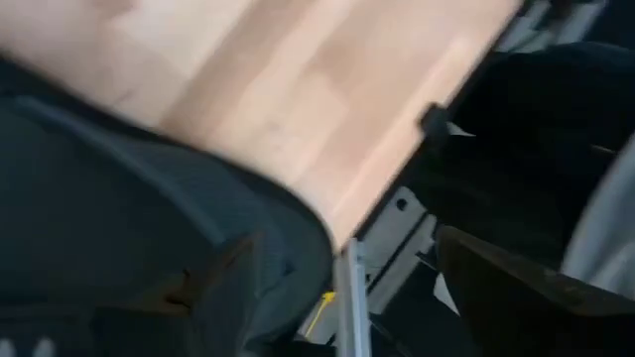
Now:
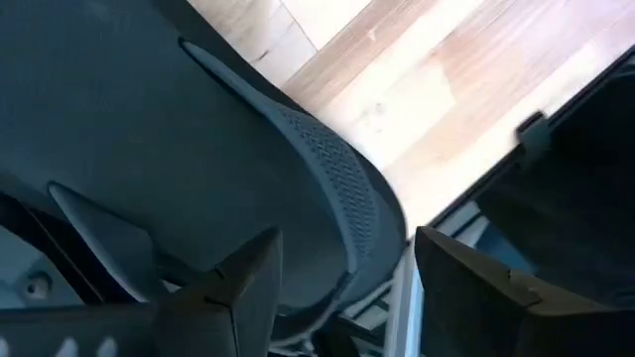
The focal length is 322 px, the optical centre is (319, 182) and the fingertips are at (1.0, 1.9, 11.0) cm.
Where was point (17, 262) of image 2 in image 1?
out of view
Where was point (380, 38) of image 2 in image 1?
[253, 58]
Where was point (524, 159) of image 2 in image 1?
[434, 148]
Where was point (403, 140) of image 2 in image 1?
[307, 151]
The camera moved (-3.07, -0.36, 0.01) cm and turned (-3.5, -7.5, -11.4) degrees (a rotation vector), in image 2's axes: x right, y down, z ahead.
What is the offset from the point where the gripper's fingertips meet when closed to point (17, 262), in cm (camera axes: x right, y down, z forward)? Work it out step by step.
Match in image 1: out of view, so can't triangulate
Depth ≈ 11.5 cm
Right of the camera = (x - centre x) * depth / focal length = (17 - 319) * 11.5 / 322 = -10.8 cm
Down from the camera = (y - centre y) * depth / focal length = (262 - 182) * 11.5 / 322 = 2.9 cm
Offset = (right, down, depth) - fingertips = (-10.8, 2.9, 11.5) - (1.0, 1.9, 11.0) = (-11.8, 1.0, 0.5) cm
Between the fingers? no
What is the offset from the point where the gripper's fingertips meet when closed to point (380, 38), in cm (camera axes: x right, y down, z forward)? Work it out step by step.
Match in image 1: (253, 58)
Lens distortion: small
With the camera's turn undone = (253, 58) rotated by (3.5, 7.5, 11.4) degrees = (323, 30)
Shift in x = 323 - 380 = -57 px
Pixels from centre = 323 - 319 = 4 px
Depth = (focal length * move right - pixels from centre * move ahead) / shift = (322 * (-3.07) - 4 * 0.01) / (-57) = (-988.54 - 0.04) / (-57) = -988.58 / (-57) = 17.3 cm
Right of the camera = (x - centre x) * depth / focal length = (380 - 319) * 17.3 / 322 = 3.3 cm
Down from the camera = (y - centre y) * depth / focal length = (38 - 182) * 17.3 / 322 = -7.7 cm
Offset = (right, down, depth) - fingertips = (3.3, -7.7, 17.3) - (1.0, 1.9, 11.0) = (2.3, -9.6, 6.3) cm
Between the fingers? no
